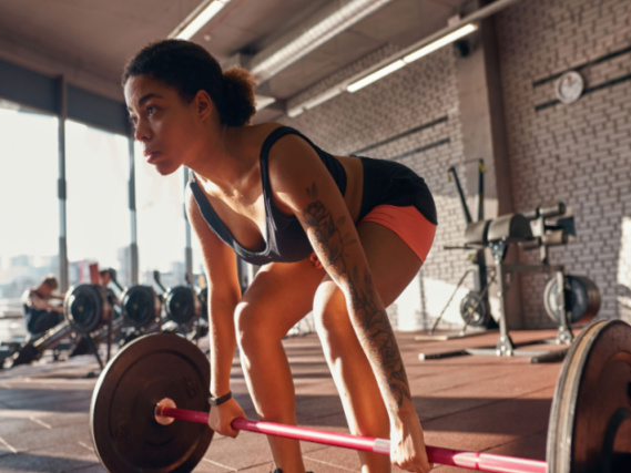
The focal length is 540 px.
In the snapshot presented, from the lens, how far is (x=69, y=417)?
2833 mm

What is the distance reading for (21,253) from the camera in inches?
305

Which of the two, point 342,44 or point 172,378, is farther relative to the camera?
point 342,44

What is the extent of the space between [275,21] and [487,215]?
164 inches

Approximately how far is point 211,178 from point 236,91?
219 mm

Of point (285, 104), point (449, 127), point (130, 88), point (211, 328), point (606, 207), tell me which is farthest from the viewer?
point (285, 104)

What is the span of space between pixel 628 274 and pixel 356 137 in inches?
195

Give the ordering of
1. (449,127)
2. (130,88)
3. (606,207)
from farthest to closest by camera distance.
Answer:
1. (449,127)
2. (606,207)
3. (130,88)

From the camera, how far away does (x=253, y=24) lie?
7.97 metres

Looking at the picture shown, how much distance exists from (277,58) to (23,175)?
13.2 ft

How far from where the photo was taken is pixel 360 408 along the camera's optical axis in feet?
3.56

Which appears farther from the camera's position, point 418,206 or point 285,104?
point 285,104

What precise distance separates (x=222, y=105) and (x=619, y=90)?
6.48 meters

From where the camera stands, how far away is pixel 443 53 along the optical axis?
8010 millimetres

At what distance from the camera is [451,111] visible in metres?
7.90

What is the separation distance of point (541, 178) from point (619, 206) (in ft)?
3.41

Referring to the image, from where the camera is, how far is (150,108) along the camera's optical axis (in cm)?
116

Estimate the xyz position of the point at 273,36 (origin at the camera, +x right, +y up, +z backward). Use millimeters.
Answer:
(-651, 3102, -8327)

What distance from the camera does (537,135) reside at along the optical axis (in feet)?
23.4

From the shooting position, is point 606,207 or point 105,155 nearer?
point 606,207

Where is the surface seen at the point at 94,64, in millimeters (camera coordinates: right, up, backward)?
(-3602, 2806, -8793)

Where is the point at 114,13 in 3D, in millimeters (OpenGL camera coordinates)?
(-2731, 3033, -7329)

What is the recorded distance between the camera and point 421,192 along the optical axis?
4.54 ft
